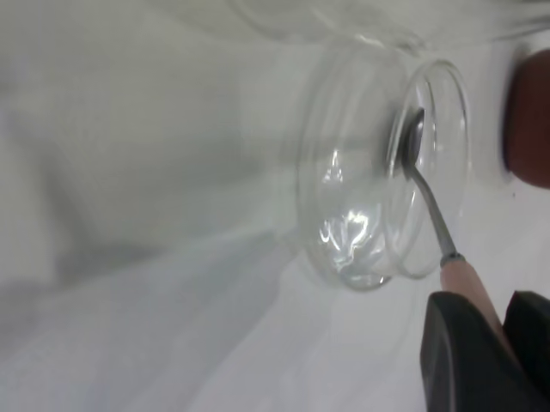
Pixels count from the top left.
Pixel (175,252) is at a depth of 0.129 m.
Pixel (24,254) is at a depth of 0.099 m.
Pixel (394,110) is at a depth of 0.210 m.
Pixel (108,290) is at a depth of 0.115 m.
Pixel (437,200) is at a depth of 0.266 m.
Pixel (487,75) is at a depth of 0.297 m.
